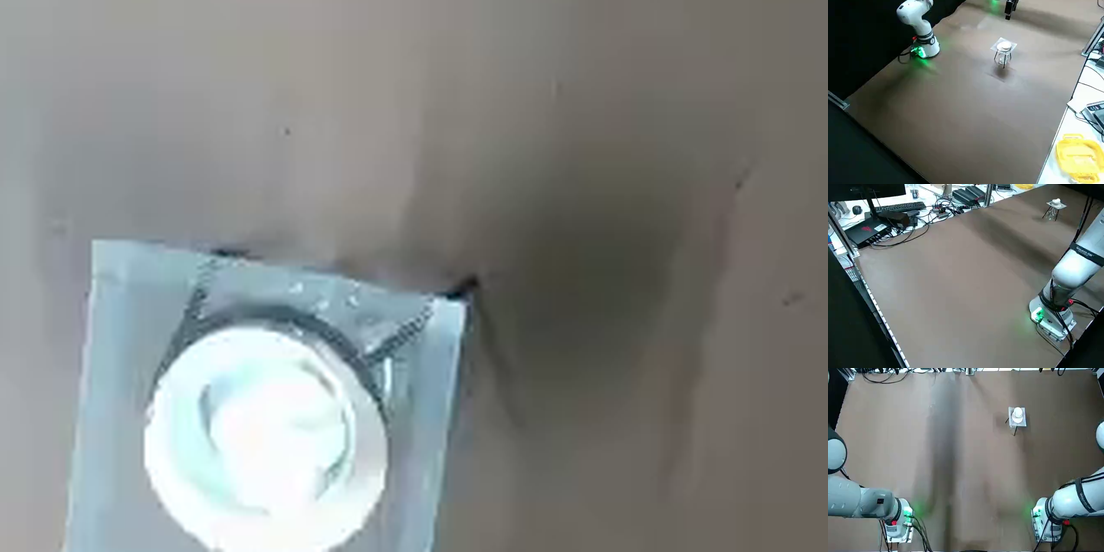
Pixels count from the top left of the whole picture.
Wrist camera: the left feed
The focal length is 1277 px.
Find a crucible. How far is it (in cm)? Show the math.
Position in the image: (261, 439)
Endpoints: (173, 355), (353, 533)
Size in pixels = sqrt((353 - 173)^2 + (533 - 355)^2) = 253 px
Physical size: about 8.6 cm
Distance from the camera = focal length * physical size / size in pixels = 1277 * 8.6 / 253 = 43.4 cm
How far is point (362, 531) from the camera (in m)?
0.442
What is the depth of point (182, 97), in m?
0.537
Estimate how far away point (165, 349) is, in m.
0.431
